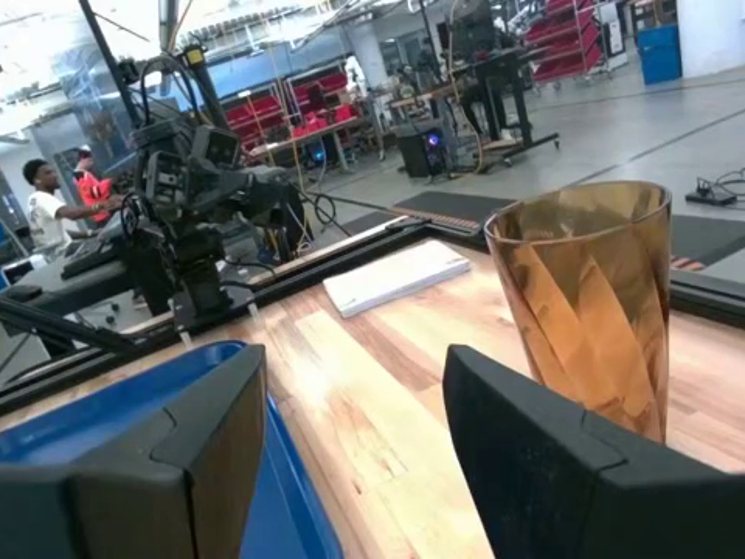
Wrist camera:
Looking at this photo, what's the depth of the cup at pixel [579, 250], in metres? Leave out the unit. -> 0.237
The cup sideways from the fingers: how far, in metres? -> 0.119 right
